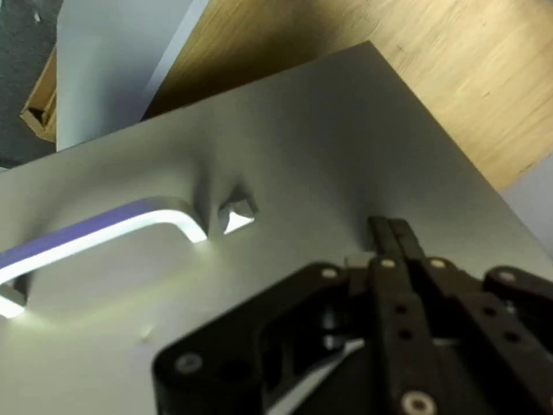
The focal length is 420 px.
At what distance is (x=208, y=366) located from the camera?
86mm

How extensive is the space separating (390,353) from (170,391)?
0.138 ft

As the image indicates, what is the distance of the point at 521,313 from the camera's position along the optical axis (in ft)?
0.36

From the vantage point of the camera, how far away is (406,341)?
8.5 cm

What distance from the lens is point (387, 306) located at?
97 millimetres

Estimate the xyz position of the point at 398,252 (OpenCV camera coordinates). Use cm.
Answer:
(4.0, 1.5, 13.6)

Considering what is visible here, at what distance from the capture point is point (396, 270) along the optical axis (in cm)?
12.1

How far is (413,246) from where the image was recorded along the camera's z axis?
139mm

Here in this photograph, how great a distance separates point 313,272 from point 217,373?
4.3cm

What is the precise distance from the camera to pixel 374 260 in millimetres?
128

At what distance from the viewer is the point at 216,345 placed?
92 millimetres

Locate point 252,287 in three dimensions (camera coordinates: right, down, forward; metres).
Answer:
(-0.010, 0.034, 0.179)

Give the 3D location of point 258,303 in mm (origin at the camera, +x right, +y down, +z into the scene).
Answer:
(-4, 24, 106)

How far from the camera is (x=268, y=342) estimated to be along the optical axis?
9.7 cm

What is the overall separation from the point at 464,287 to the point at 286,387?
0.177 feet
